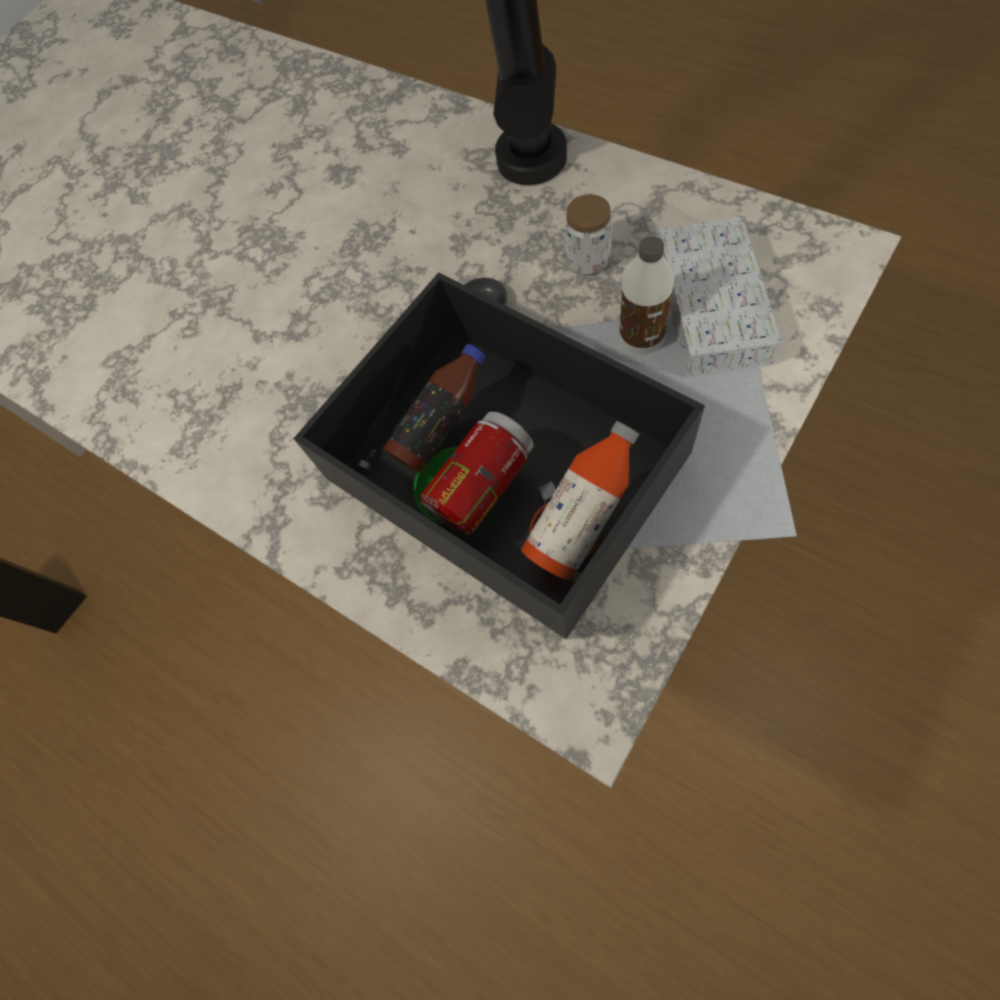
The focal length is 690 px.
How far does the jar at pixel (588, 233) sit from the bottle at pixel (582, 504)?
~1.4 ft
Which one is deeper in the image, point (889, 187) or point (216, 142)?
Probably point (889, 187).
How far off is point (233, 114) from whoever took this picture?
4.3 ft or so.
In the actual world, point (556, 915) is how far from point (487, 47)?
About 9.7 ft apart.
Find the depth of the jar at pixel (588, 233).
The jar at pixel (588, 233) sits about 3.2 ft away.
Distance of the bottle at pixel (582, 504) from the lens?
It's roughly 2.5 ft from the lens.
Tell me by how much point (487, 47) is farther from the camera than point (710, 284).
Estimated 5.7 ft.
